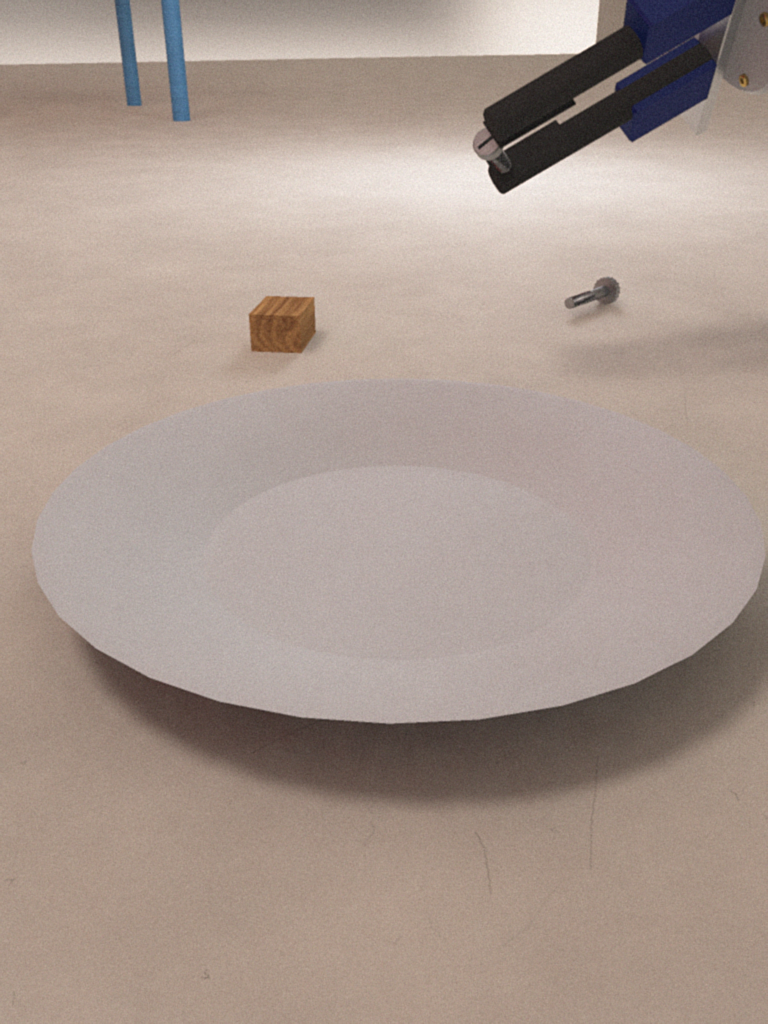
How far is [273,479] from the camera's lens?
0.978ft

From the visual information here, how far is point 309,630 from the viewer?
0.225 m

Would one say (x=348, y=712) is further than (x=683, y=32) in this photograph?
No

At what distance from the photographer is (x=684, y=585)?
223 mm

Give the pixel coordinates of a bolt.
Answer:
[600,293]

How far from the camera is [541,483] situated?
0.961ft

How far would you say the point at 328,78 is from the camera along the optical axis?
276.0cm

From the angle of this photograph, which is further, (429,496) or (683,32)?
(683,32)

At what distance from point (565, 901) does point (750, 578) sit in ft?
0.302

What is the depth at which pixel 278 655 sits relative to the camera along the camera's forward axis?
209mm

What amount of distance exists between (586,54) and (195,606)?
248 mm

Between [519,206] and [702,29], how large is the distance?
444 mm

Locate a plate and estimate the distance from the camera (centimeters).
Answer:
(398,550), 26.0 centimeters

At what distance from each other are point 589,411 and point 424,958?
20.1 centimetres

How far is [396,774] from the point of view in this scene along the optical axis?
0.187m

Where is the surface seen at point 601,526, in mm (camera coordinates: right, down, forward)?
(62, 4, 267)

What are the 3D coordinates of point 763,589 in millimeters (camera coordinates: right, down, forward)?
(101, 21, 248)

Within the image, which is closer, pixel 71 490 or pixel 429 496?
pixel 71 490

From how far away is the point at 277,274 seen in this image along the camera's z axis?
0.568 m
